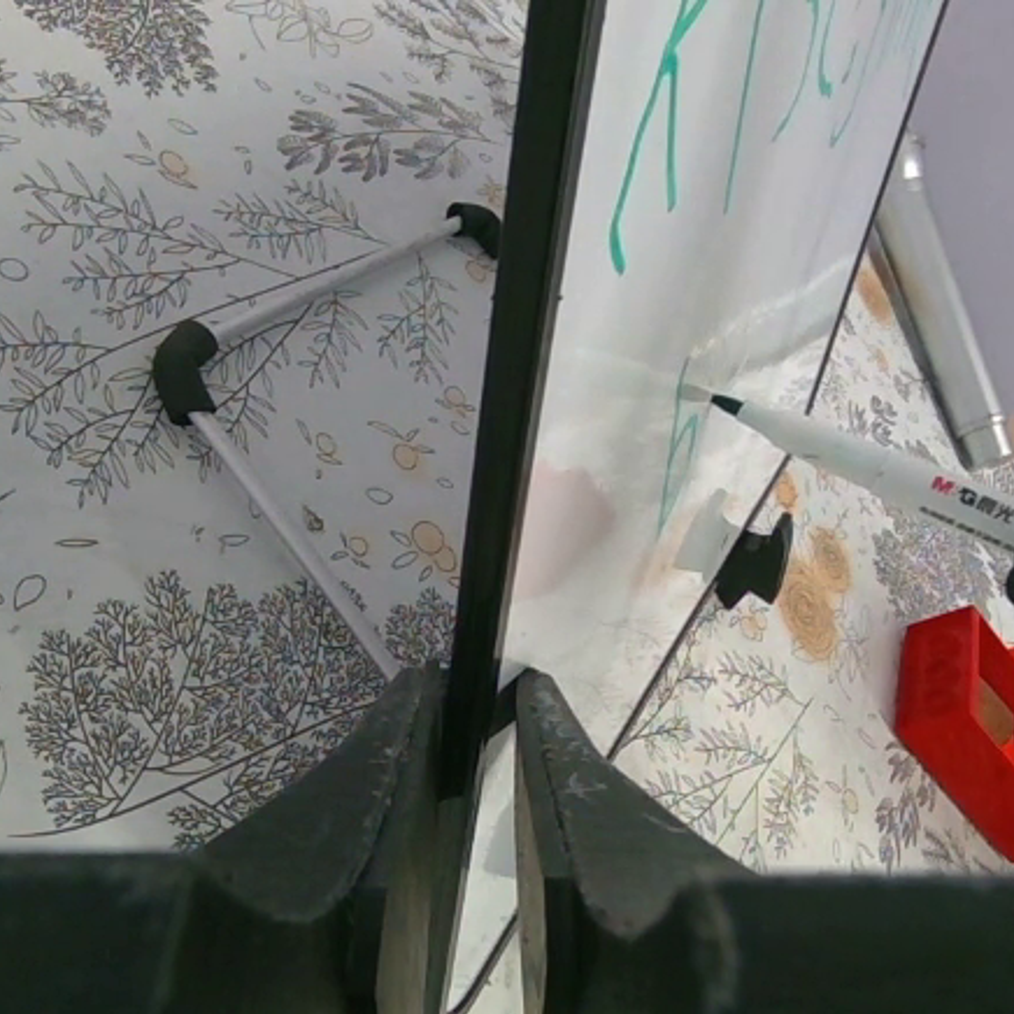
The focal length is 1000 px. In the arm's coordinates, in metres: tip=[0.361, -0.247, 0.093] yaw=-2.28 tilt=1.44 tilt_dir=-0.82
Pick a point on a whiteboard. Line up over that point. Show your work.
Whiteboard: at (752, 94)
Going straight down, the gripper lands at: (211, 813)
Error right in the image ≈ -0.002 m
Error up in the image ≈ 0.070 m
Image right, in the arm's axes = (cos(yaw), sin(yaw)) = (cos(-2.28), sin(-2.28)) = (-0.651, -0.759)
Image up, in the arm's axes = (-sin(yaw), cos(yaw)) = (0.759, -0.651)
Move = error right × image right + error up × image up = -0.002 × (-0.651, -0.759) + 0.070 × (0.759, -0.651) = (0.054, -0.044) m
Goal = tip + move = (0.361, -0.247) + (0.054, -0.044) = (0.415, -0.291) m
Length of the move = √(0.054² + (-0.044)²) = 0.070 m
Lined up to begin with (within 0.02 m)? 0.070 ≥ 0.02, so no
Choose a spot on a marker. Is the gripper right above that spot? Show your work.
Marker: at (903, 477)
Going straight down, the gripper lands at: (211, 813)
Error right in the image ≈ 0.070 m
Error up in the image ≈ 0.049 m
Image right, in the arm's axes = (cos(yaw), sin(yaw)) = (cos(-2.28), sin(-2.28)) = (-0.651, -0.759)
Image up, in the arm's axes = (-sin(yaw), cos(yaw)) = (0.759, -0.651)
Move = error right × image right + error up × image up = 0.070 × (-0.651, -0.759) + 0.049 × (0.759, -0.651) = (-0.008, -0.085) m
Goal = tip + move = (0.361, -0.247) + (-0.008, -0.085) = (0.353, -0.332) m
Length of the move = √((-0.008)² + (-0.085)²) = 0.085 m
Lined up (within 0.02 m)? 0.085 ≥ 0.02, so no
